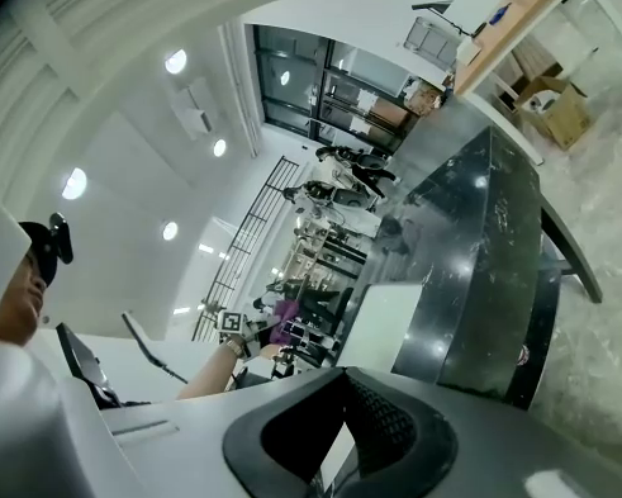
**Estimate the real-world distance between point (507, 304) and point (518, 241).**
0.090 m

**Does the gap between the lens and point (507, 304) exceed 0.4 m? Write 1 for yes and 0 for no.**
0

**What depth does the camera see point (309, 134) at?**
5.807 m

**How distant is point (494, 140) from point (480, 259)?**
0.222 m

**From where this photo was taken, how far away is point (480, 259)?**
0.166 m

**Compute the depth of point (196, 129) in camera coordinates.**
4.370 m

